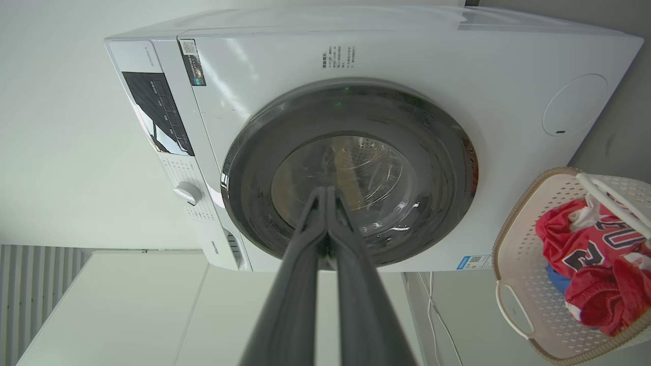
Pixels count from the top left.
> Who's farther from the camera here, pixel (140,268) or pixel (215,30)?
pixel (140,268)
> Guess how far pixel (94,166) is from the lens. Use cm. Round it.
128cm
> Check whether pixel (587,120) lies at a greater depth than pixel (182,255).
no
> How far off is pixel (81,143) from whoever took this picture? Use cm. Round it.
120cm
> the camera and pixel (245,292) more than 100cm apart?
yes
> How far are pixel (587,120) and pixel (94,166) from each other? Use cm. Round it.
186cm
> I need the actual distance from pixel (182,255) to pixel (245,292), not the on-screen one. Use cm. Round it.
61cm
